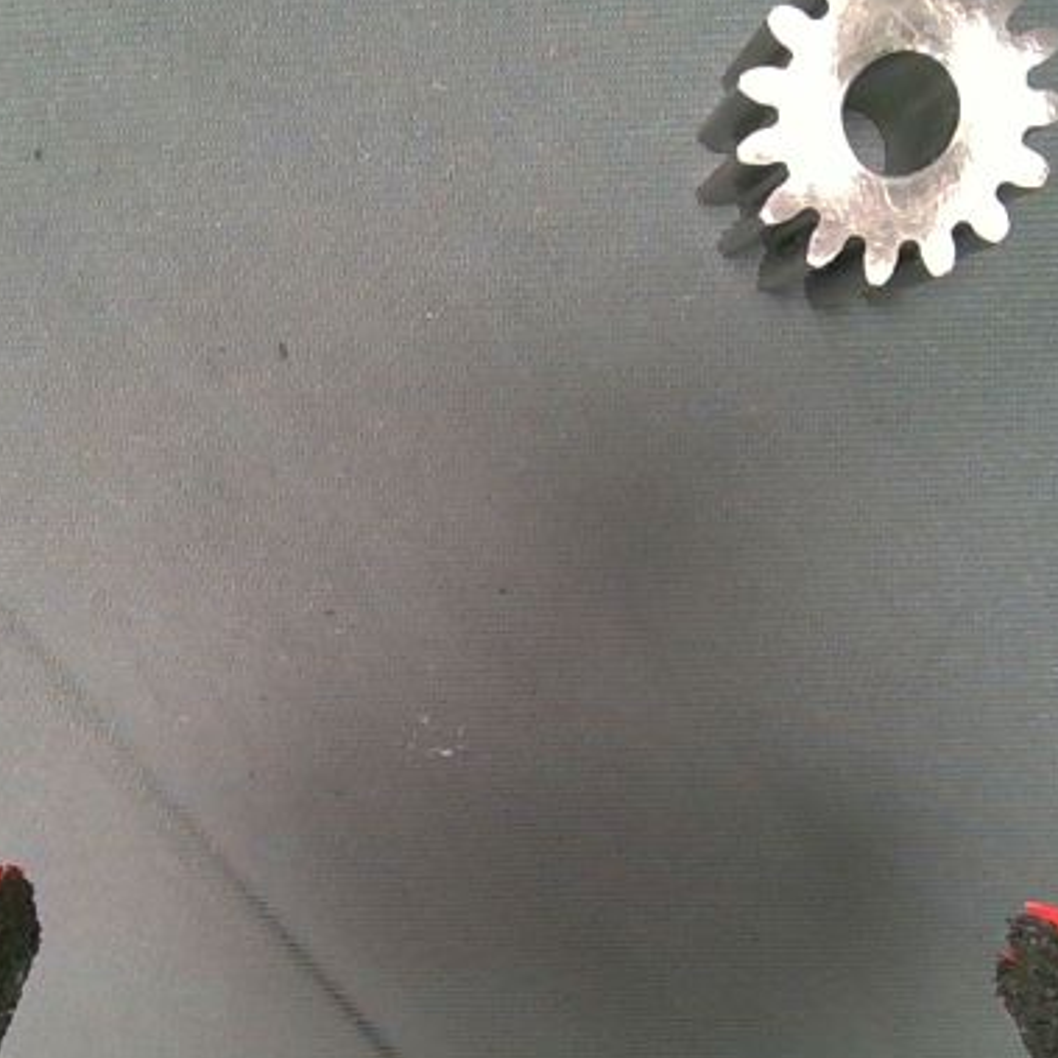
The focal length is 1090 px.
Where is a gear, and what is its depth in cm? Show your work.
Pixel: (919, 62)
Opposite edges: (704, 136), (1023, 136)
Size in pixels = 1023 - 704 = 319 px
True size ≈ 4.2 cm
Distance = focal length × true size / size in pixels = 1090 × 4.2 / 319 = 14.4 cm
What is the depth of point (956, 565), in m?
0.17
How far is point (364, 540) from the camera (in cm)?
17.6
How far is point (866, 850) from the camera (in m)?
0.18
